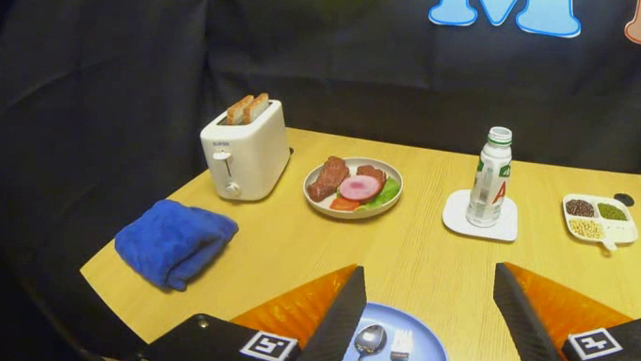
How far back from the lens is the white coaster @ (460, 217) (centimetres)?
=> 51.7 centimetres.
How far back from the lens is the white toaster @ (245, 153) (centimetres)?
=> 58.5 centimetres.
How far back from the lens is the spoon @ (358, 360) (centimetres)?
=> 31.3 centimetres.
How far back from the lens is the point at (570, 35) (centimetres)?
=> 43.1 centimetres.
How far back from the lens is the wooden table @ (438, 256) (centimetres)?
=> 45.2 centimetres.
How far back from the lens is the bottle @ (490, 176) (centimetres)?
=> 42.8 centimetres.
